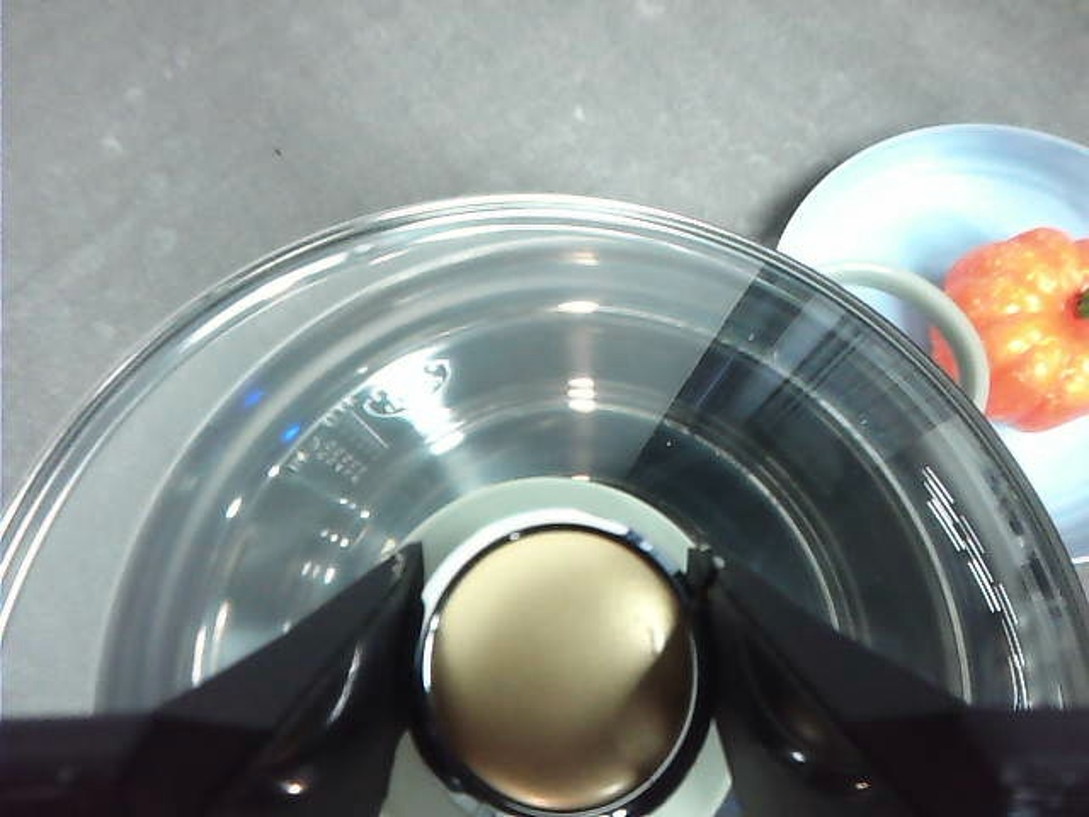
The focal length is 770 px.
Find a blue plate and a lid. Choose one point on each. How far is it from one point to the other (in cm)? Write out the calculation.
Blue plate: at (928, 194), depth ~ 38.2 cm
Lid: at (451, 366), depth ~ 18.6 cm
Gap in the image plane ~ 22.9 cm
Depth gap = 38.2 - 18.6 = 19.6 cm
Total distance = sqrt(gap in the image plane**2 + depth gap**2) = sqrt(22.9**2 + 19.6**2) = 30.1 cm
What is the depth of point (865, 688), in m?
0.083
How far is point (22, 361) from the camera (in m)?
0.384
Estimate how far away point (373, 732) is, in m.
0.102
